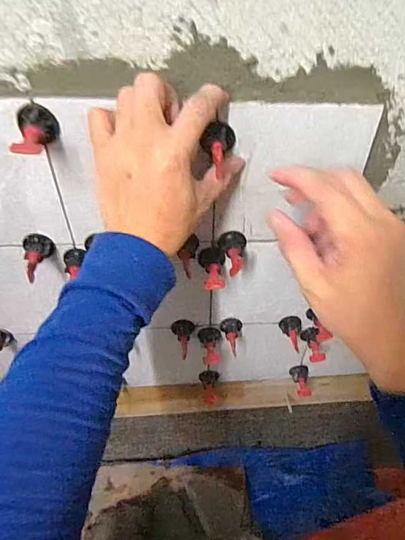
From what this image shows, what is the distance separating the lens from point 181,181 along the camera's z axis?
0.319 metres

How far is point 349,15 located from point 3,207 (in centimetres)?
35.2

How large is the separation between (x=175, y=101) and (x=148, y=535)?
825mm

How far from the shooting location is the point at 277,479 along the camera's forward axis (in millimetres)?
876

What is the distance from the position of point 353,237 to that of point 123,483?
0.857 meters

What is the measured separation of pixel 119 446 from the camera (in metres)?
0.834

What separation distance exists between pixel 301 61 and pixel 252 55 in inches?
1.67

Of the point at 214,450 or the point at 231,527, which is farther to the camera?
the point at 214,450

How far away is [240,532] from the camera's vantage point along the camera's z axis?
0.803m

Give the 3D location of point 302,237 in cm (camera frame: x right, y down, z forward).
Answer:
(7.2, -2.2, 28.5)

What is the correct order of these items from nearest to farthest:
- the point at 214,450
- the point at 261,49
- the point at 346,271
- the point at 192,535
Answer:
the point at 346,271
the point at 261,49
the point at 192,535
the point at 214,450

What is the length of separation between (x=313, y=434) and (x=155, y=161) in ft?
2.671

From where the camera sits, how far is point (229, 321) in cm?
55.0

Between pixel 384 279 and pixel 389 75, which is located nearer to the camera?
pixel 384 279

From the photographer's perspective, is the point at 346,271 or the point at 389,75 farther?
the point at 389,75

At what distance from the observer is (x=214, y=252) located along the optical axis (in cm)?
46.0

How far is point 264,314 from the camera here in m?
0.554

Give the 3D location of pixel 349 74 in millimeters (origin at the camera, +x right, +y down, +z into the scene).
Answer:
(130, -170, 359)

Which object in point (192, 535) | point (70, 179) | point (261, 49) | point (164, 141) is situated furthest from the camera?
point (192, 535)

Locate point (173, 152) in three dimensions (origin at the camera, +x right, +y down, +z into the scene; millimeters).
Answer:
(-21, -87, 312)

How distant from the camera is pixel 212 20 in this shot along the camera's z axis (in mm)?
329

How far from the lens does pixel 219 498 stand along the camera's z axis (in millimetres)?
840

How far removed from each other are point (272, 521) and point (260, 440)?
169mm
